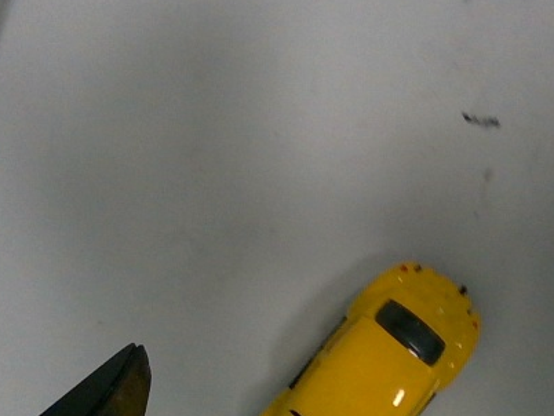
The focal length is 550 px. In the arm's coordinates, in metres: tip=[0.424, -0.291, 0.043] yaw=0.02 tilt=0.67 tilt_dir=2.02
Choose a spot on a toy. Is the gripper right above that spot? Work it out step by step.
Toy: pixel (367, 391)
Where the gripper would land: (416, 315)
Error right in the picture ≈ -0.014 m
Error up in the picture ≈ -0.025 m
Picture right, in the arm's axes = (cos(yaw), sin(yaw)) = (cos(0.02), sin(0.02)) = (1.000, 0.020)
Picture up, in the arm's axes = (-sin(yaw), cos(yaw)) = (-0.020, 1.000)
Move = error right * picture right + error up * picture up = -0.014 * (1.000, 0.020) + (-0.025) * (-0.020, 1.000) = (-0.013, -0.025) m
New position = tip + move = (0.424, -0.291) + (-0.013, -0.025) = (0.411, -0.316) m
Distance to move = sqrt((-0.013)^2 + (-0.025)^2) = 0.028 m
Lined up (within 0.02 m)? 0.028 >= 0.02, so no
